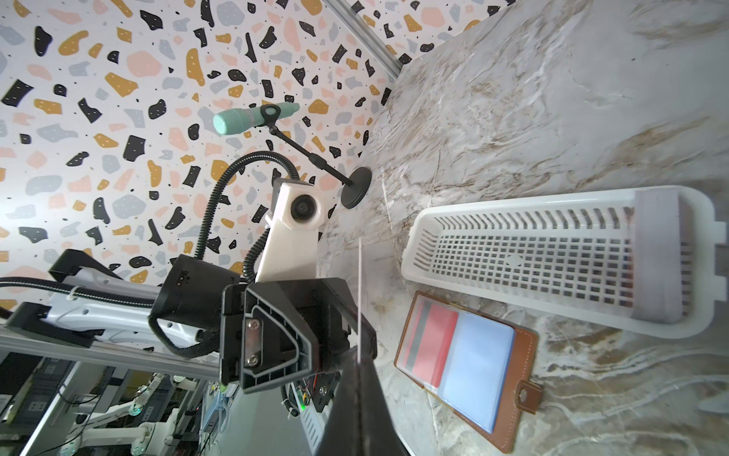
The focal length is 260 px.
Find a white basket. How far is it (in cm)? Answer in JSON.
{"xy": [540, 252], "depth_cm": 27.8}
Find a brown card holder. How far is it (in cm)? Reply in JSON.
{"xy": [520, 395], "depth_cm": 22.1}
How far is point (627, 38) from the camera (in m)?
0.301
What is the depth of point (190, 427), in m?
1.017
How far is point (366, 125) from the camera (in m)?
0.840
